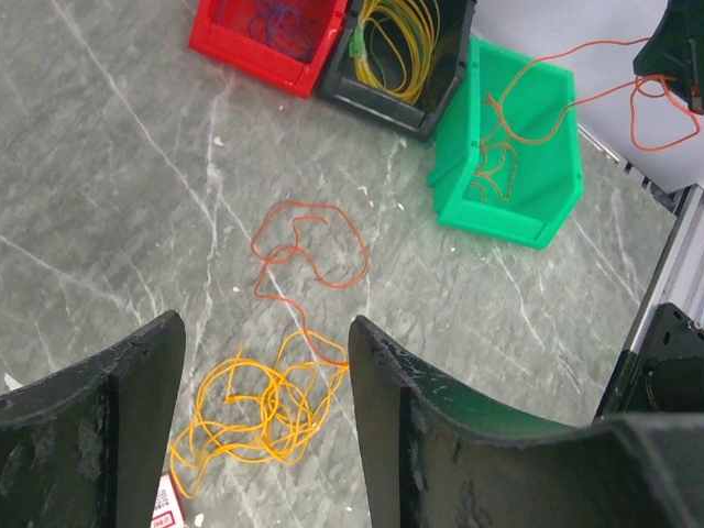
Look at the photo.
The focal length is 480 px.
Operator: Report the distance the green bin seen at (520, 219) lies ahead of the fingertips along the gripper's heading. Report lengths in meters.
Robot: Around 0.241 meters forward.
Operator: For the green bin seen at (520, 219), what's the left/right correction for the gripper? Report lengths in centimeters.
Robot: It's 22.9 centimeters to the right.
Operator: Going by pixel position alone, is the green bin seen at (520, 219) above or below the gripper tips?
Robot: The green bin seen at (520, 219) appears above the gripper tips in the picture.
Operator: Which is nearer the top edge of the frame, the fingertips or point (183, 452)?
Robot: The fingertips are nearer the top of the frame than point (183, 452).
